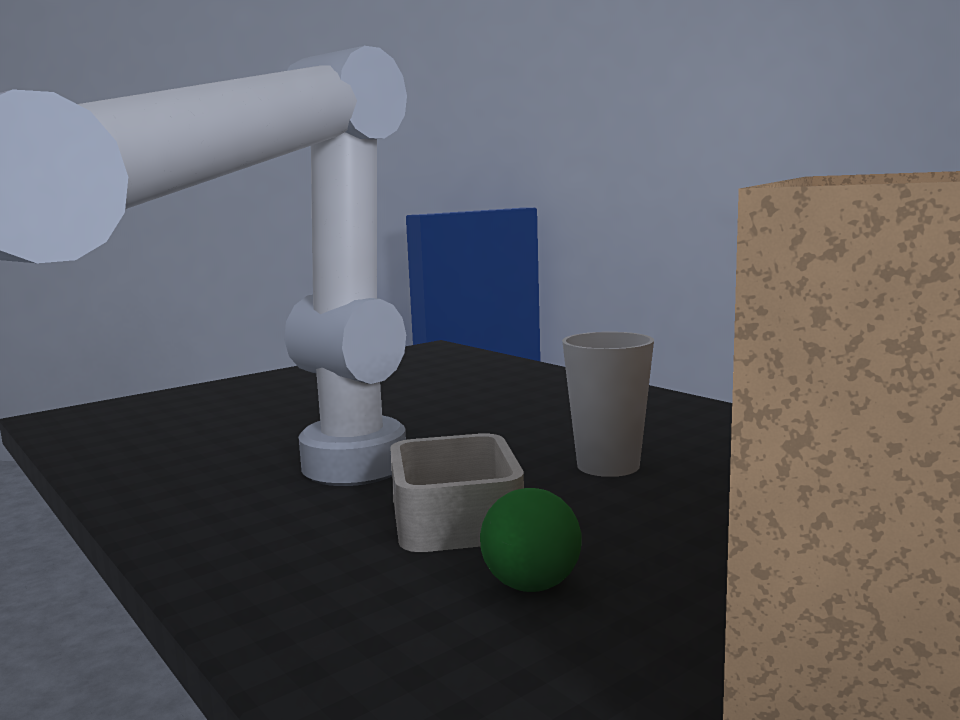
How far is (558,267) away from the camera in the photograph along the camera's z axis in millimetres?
2878

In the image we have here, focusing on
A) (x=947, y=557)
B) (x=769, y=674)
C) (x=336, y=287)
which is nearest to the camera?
(x=947, y=557)

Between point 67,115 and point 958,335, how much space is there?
319 mm

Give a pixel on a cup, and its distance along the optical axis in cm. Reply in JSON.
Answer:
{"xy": [608, 398], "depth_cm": 60.9}

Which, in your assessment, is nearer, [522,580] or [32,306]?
[522,580]

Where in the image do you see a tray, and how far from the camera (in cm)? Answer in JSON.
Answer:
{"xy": [453, 502], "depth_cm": 50.8}

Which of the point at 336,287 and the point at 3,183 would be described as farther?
the point at 336,287

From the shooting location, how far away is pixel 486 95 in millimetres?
2802

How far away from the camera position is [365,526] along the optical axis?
1.818 feet

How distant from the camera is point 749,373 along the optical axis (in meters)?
0.261

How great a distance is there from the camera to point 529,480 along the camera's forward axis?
2.058ft

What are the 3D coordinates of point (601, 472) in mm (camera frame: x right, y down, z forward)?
(93, 87, 629)

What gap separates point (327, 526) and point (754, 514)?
352mm

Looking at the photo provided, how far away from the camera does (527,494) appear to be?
449mm

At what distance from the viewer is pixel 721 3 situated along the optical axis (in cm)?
259.0

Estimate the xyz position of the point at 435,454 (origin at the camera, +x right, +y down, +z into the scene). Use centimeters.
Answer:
(-3.3, 6.9, 60.1)

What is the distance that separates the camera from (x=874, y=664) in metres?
0.264

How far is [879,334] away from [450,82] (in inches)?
108.35

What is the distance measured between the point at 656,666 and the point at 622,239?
2524 mm
